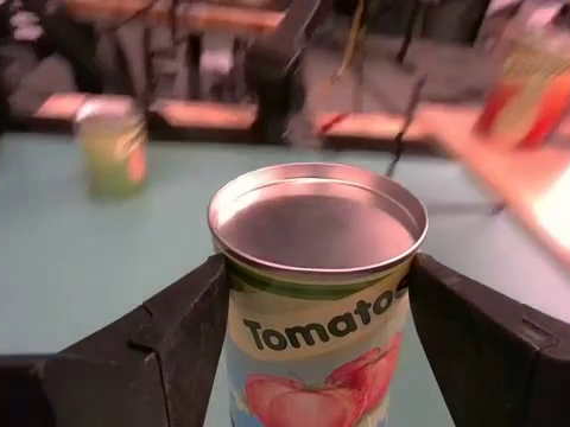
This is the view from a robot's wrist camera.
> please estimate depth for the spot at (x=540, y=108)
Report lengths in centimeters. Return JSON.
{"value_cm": 34.6}
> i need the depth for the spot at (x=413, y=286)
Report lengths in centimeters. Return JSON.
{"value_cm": 10.1}
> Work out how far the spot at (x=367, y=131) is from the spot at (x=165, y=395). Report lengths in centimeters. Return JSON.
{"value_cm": 64.8}
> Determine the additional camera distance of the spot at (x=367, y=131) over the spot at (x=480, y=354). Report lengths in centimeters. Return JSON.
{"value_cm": 59.5}
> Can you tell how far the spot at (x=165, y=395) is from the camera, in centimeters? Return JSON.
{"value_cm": 6.4}
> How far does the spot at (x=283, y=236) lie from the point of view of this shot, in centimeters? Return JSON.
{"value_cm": 11.3}
